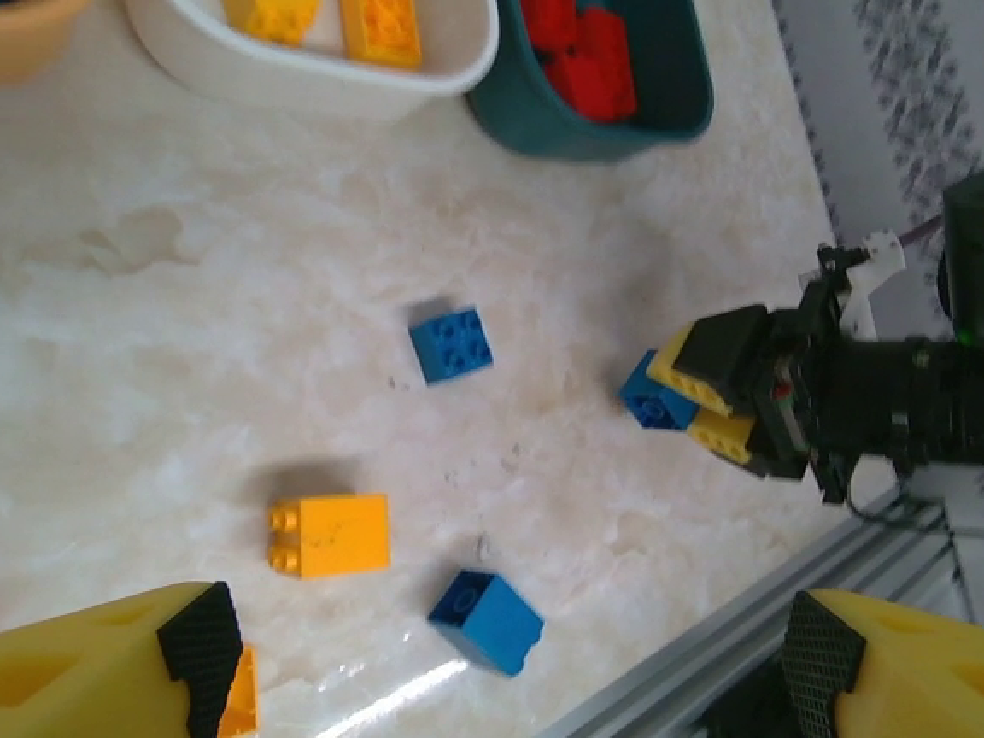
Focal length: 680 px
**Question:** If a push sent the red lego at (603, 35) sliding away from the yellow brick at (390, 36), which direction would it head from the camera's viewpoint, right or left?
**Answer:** right

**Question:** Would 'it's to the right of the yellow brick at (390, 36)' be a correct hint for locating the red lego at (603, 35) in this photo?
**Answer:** yes

